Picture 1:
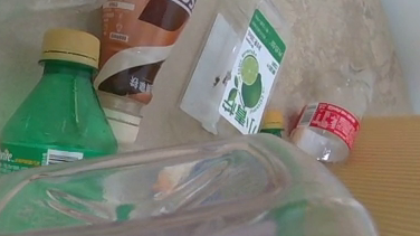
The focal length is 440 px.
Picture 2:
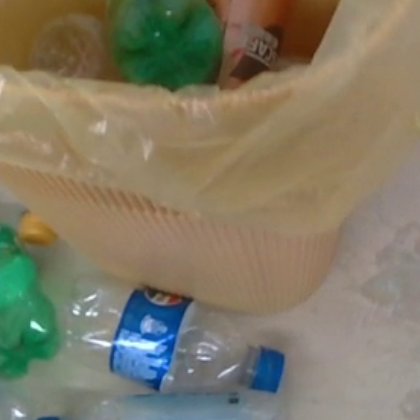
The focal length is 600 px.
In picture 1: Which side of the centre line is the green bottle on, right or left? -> left
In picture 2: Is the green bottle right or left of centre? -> left
